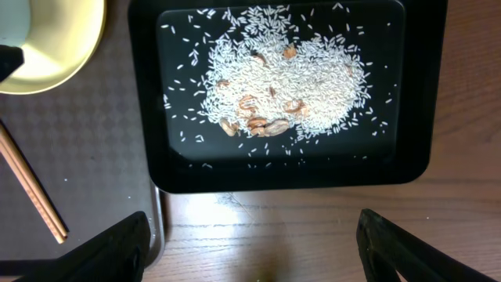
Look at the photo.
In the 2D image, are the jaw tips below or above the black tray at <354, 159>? Below.
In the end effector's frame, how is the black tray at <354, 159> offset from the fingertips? Right by 11.7 centimetres / down by 6.6 centimetres / forward by 17.7 centimetres.
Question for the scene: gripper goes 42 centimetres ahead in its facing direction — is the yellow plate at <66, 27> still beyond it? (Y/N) N.
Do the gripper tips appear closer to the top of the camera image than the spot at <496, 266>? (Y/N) Y.
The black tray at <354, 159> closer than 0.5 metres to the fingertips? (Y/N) Y.
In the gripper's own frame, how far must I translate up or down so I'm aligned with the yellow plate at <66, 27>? Up by 6.9 centimetres.
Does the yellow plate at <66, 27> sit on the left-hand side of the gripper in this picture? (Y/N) Y.
